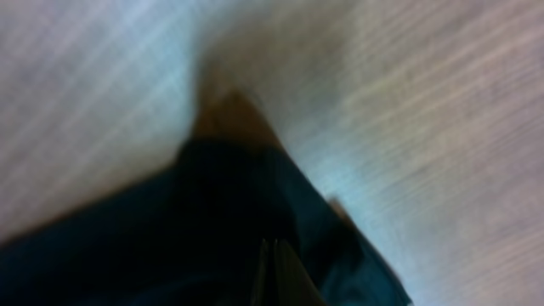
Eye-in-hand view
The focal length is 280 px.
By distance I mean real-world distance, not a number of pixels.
how far is it the spot at <358, 175> to the spot at <423, 285> 0.130 metres
How far from the camera would you say the spot at <507, 258> is? 0.220 metres
depth of the spot at <423, 285> relative to the spot at <394, 84>, how much more 0.075 metres
For this photo, is the spot at <159, 15> or the spot at <213, 167> closer to the camera? the spot at <159, 15>
Camera distance of the spot at <250, 25>? 0.130 metres
Roughly how far is the spot at <250, 25> from the spot at <213, 167> in the actual scene? 0.077 metres
Looking at this photo, what's the depth of the spot at <358, 175>? 0.171 metres
